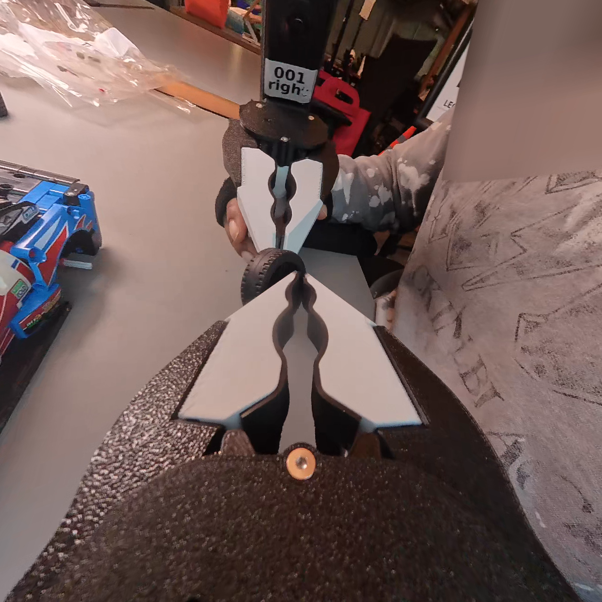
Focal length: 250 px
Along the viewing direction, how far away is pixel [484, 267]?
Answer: Around 19.6 cm
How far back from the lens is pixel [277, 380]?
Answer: Around 7.4 cm
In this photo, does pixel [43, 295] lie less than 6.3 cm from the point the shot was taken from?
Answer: No
